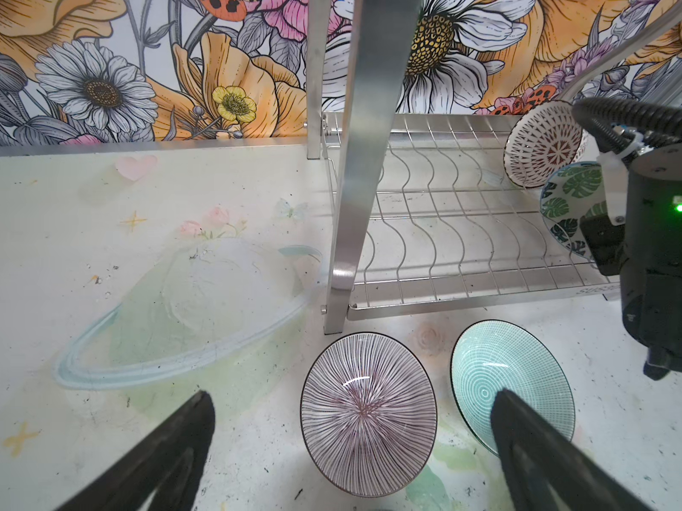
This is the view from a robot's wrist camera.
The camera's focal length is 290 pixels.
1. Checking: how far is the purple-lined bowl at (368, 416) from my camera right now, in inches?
The z-distance from the camera to the purple-lined bowl at (368, 416) is 11.0 in.
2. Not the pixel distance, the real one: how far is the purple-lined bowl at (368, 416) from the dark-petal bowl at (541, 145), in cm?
The vector from the purple-lined bowl at (368, 416) to the dark-petal bowl at (541, 145) has a length of 44.4 cm.
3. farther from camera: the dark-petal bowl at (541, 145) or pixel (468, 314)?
Of the dark-petal bowl at (541, 145) and pixel (468, 314), the one farther from the camera is the dark-petal bowl at (541, 145).
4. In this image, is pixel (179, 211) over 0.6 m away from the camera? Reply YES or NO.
NO
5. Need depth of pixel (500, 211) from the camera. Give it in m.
The distance between the lens and pixel (500, 211) is 0.433 m.
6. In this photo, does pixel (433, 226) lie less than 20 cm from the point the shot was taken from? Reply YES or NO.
NO
